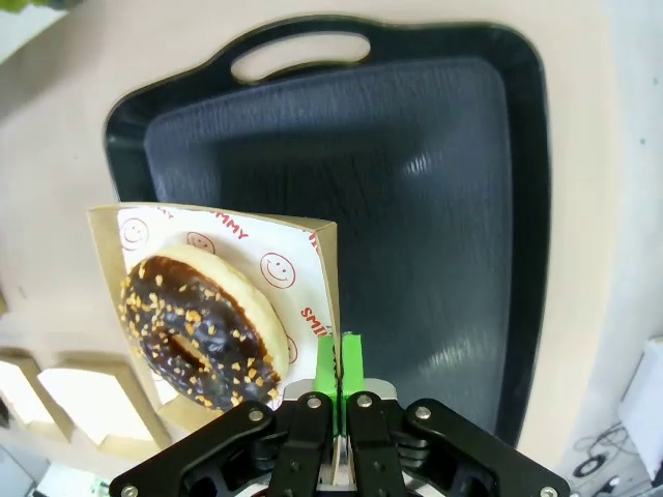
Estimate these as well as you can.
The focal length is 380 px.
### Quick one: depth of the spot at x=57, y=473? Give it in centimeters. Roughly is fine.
61 centimeters

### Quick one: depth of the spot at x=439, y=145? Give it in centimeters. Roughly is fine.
23 centimeters

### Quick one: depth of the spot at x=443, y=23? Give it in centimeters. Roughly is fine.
19 centimeters

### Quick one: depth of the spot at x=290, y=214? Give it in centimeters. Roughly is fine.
26 centimeters

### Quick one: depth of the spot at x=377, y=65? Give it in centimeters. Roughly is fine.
21 centimeters

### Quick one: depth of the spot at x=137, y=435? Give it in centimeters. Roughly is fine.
40 centimeters

